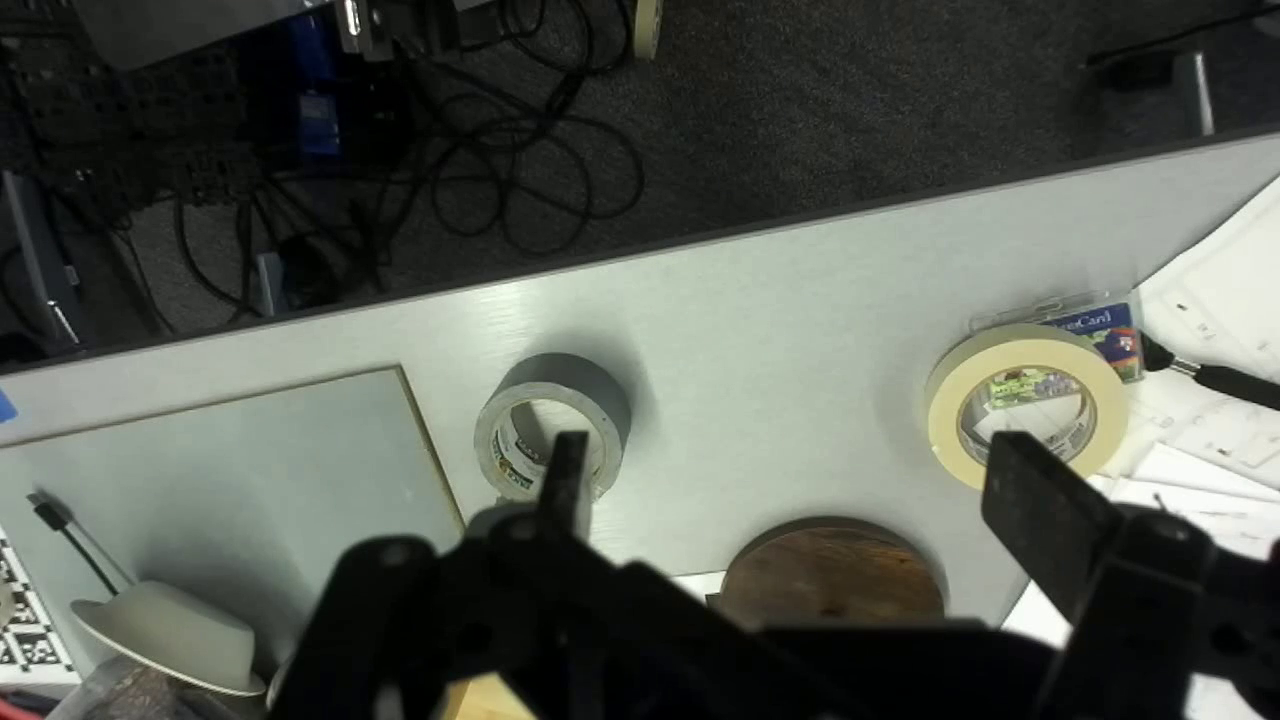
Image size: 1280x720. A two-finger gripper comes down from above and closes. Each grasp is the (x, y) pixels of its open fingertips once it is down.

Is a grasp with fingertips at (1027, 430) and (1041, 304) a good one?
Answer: Yes

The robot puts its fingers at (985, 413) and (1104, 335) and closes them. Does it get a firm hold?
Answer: Yes

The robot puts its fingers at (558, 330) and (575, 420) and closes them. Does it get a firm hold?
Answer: Yes

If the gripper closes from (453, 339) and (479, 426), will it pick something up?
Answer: No

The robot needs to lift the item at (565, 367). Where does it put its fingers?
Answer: [[478, 387], [526, 409]]

